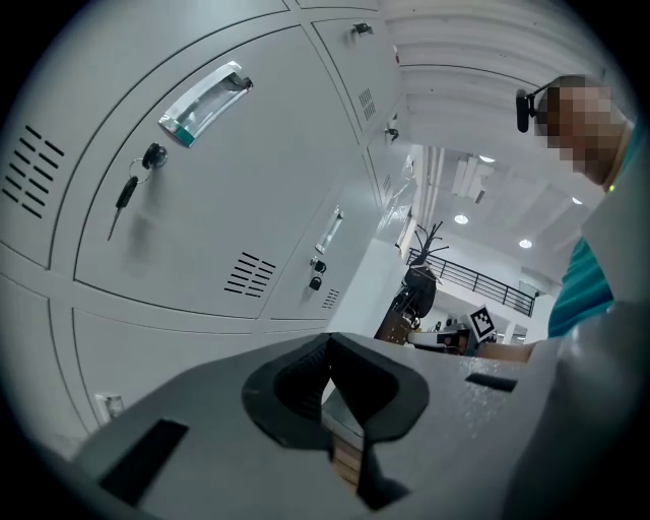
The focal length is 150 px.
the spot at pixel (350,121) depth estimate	25 cm
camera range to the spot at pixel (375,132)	33 cm
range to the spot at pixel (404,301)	117 cm
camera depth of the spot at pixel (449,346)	23 cm
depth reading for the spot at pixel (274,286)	26 cm
